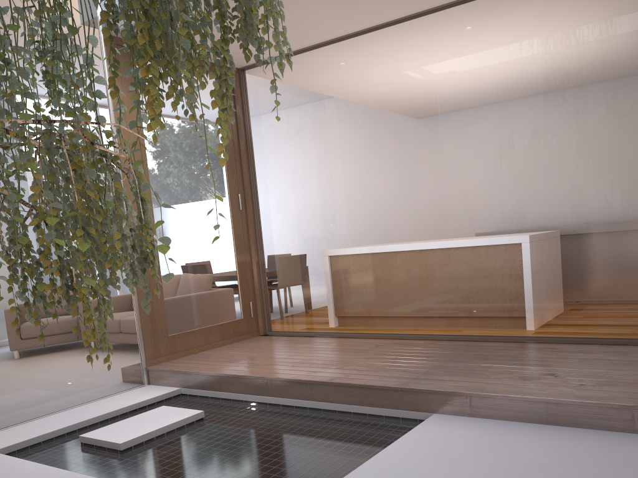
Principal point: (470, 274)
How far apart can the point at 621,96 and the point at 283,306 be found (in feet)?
11.1

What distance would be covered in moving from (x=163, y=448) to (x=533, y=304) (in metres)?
2.39

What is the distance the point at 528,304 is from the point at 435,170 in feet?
4.05

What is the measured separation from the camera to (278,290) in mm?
4855

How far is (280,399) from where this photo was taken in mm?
3375

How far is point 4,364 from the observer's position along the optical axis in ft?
10.6

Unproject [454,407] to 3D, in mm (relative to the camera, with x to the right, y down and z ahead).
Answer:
(-50, 710, 2783)

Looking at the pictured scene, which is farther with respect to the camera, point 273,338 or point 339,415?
point 273,338

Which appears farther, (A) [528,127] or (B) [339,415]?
(A) [528,127]

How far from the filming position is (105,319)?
1873mm

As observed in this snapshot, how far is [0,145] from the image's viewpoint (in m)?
1.64

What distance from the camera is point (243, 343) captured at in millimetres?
4633

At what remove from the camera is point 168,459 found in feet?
8.72

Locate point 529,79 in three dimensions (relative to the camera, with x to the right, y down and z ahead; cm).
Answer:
(40, -132, 356)

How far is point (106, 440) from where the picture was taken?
2.87m

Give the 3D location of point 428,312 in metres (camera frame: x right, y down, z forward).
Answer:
(-0.29, 0.30, 4.13)

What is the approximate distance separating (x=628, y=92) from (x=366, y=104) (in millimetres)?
2035

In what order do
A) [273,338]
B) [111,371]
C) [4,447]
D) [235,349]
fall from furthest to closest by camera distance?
1. [273,338]
2. [235,349]
3. [111,371]
4. [4,447]

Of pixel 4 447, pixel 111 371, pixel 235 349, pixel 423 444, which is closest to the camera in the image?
pixel 423 444

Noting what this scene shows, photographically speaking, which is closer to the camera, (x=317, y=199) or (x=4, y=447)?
(x=4, y=447)

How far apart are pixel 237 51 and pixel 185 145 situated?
888 mm

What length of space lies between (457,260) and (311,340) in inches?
59.8

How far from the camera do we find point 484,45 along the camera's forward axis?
3674mm
